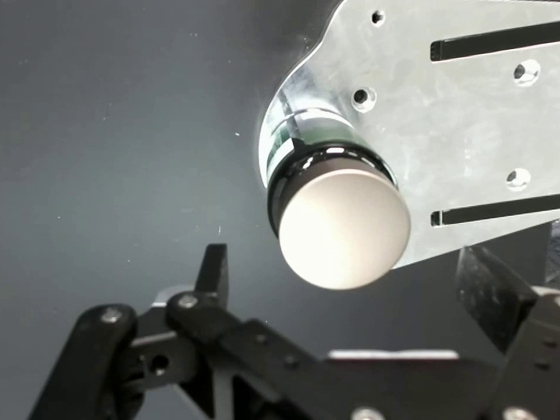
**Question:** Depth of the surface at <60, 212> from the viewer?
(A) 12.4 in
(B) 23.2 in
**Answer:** A

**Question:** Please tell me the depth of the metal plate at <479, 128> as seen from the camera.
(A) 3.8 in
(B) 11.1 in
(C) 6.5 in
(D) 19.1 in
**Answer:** B

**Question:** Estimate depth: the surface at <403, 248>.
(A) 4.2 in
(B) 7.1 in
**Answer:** B

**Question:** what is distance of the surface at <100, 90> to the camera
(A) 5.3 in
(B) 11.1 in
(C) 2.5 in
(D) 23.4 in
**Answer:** B

